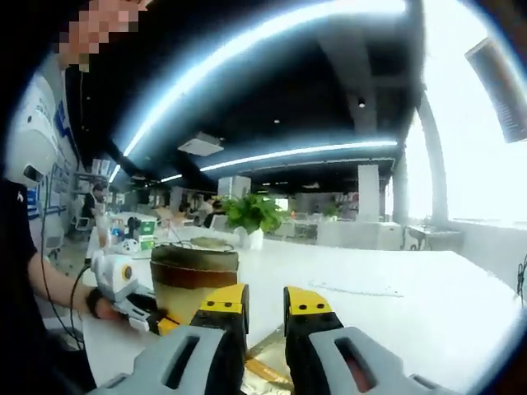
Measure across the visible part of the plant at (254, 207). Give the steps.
Real size ~ 18.3 cm
Edges: (253, 194), (256, 229)
Size in the image = sqrt((256 - 253)**2 + (229 - 194)**2) = 35 px
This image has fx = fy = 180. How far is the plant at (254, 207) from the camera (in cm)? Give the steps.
Distance from the camera = focal length * real size / size in the image = 180 * 18.3 / 35 = 94.1 cm
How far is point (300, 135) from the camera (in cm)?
372.1
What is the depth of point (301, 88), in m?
2.277
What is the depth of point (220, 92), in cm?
233.3
